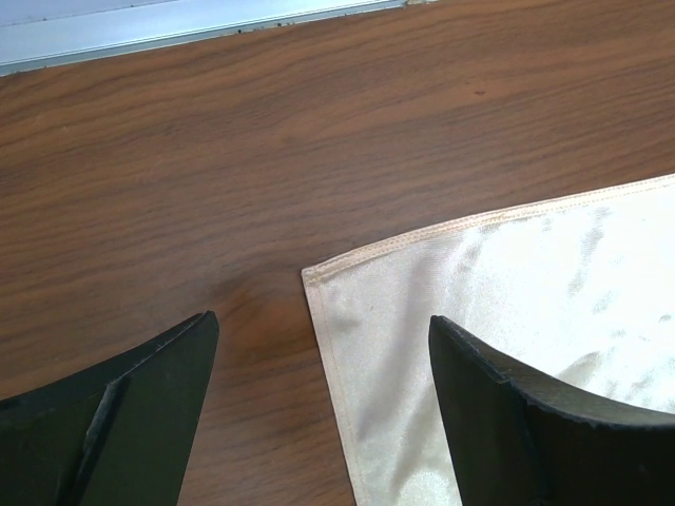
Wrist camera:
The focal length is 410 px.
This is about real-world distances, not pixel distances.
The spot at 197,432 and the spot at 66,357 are 7.5 centimetres apart.
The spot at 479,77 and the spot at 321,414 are 21.3 centimetres apart.
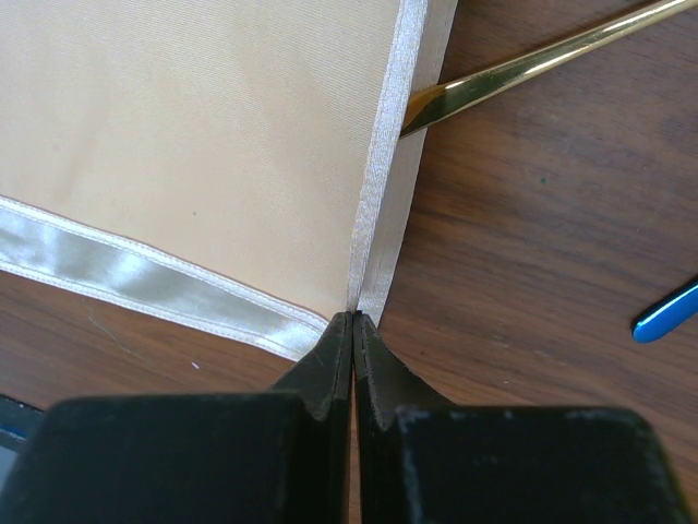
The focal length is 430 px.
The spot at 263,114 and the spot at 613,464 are 14.1 centimetres apart.
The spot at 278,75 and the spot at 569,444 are 13.4 centimetres apart.
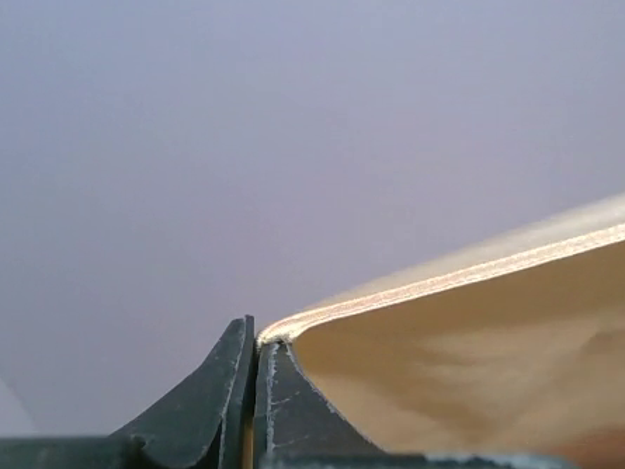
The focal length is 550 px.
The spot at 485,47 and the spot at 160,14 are 25.7 centimetres apart.
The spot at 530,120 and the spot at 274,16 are 23.7 centimetres apart.
